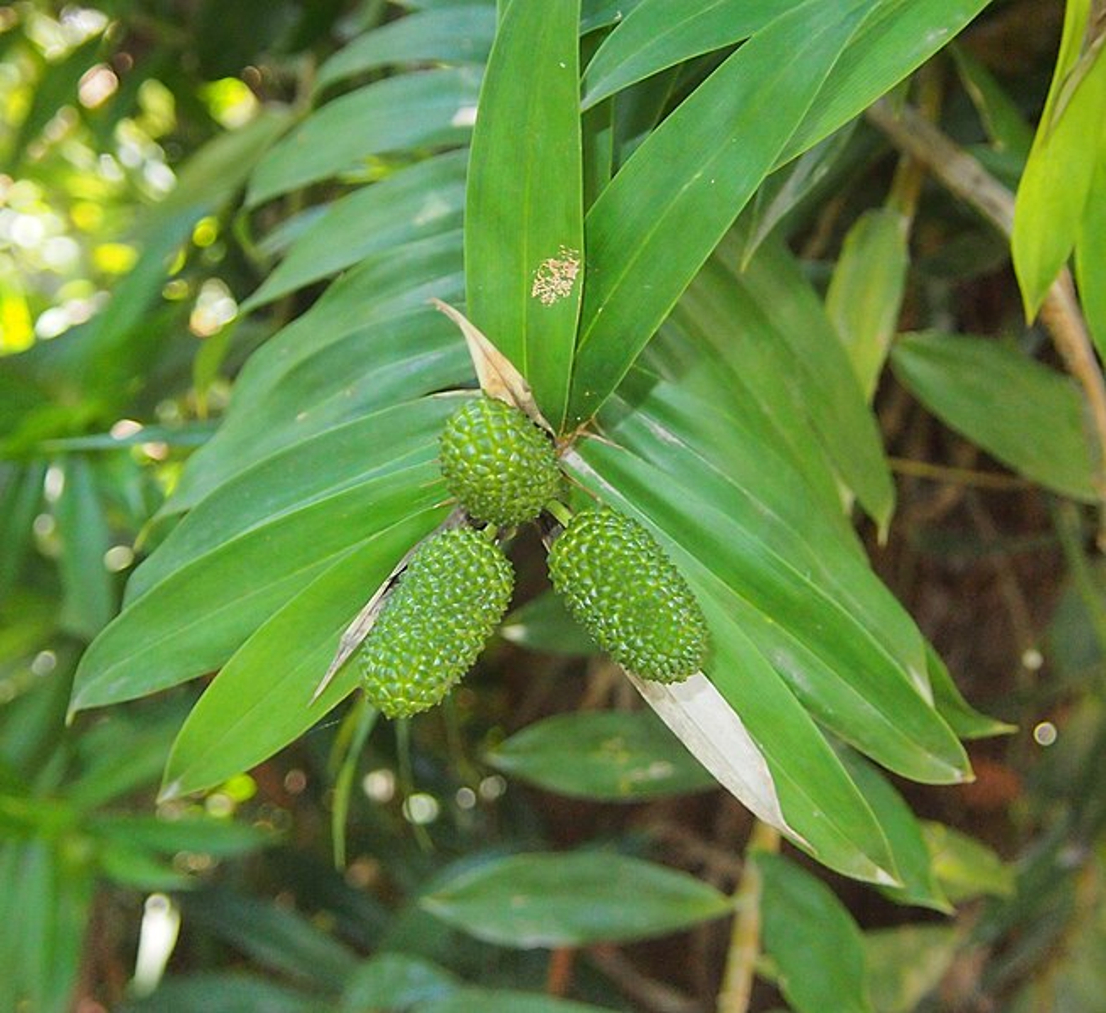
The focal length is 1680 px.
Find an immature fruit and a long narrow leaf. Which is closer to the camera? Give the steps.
Immature fruit: pixel (435, 621), depth ≈ 26.7 cm
Long narrow leaf: pixel (283, 668), depth ≈ 29.5 cm
Depths: 26.7 < 29.5
Answer: immature fruit
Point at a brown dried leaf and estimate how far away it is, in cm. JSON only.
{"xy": [374, 607], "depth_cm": 28.6}
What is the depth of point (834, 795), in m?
0.297
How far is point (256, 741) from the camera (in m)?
0.299
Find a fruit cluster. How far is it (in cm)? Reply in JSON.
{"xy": [482, 574], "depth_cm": 27.3}
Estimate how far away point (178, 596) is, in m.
0.306
